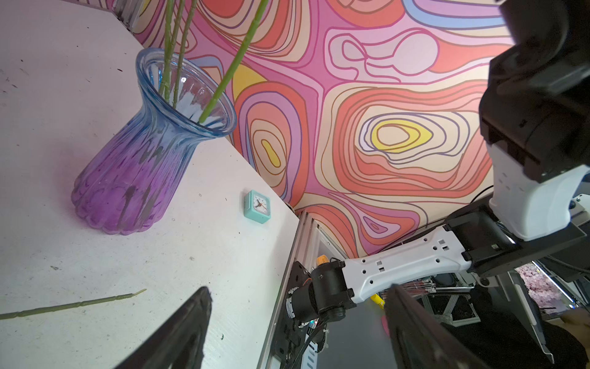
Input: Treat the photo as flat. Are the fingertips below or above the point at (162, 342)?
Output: Above.
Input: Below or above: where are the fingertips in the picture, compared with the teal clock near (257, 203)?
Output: Below.
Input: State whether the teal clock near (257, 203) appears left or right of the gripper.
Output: Left.
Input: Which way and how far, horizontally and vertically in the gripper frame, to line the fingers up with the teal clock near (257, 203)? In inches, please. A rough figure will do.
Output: 4 in to the left; 7 in down.
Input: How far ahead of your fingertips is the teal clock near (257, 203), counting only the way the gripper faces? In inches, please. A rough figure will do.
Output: 14 in.
